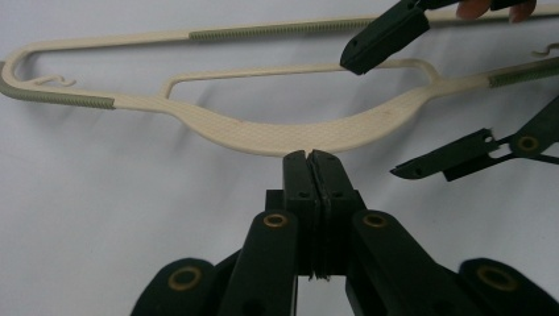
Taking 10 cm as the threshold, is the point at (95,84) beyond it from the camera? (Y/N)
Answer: Y.
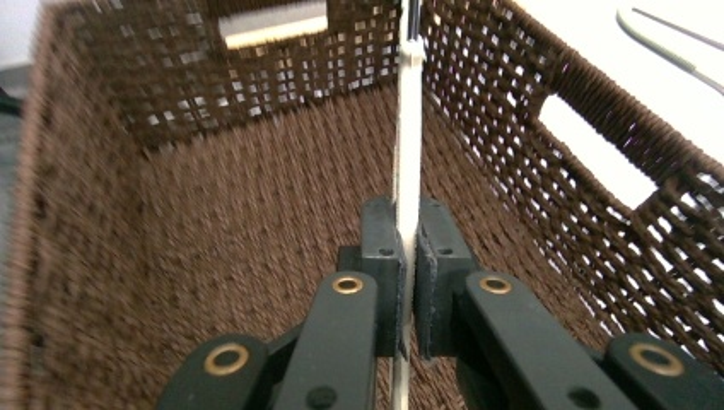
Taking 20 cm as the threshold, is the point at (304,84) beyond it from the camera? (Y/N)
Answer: Y.
